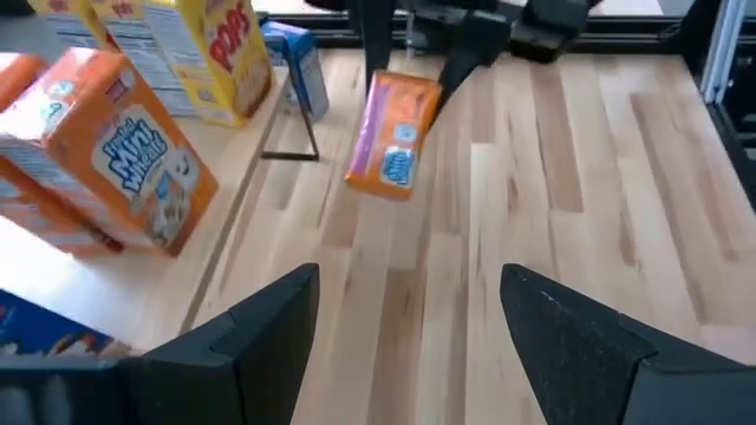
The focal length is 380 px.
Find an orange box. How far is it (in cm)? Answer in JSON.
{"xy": [403, 98], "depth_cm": 22.5}
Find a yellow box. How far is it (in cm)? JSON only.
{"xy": [90, 33], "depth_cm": 29.7}
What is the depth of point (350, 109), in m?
0.570
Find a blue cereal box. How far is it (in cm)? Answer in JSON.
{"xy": [38, 332], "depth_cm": 18.8}
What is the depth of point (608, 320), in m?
0.072
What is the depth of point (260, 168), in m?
0.520
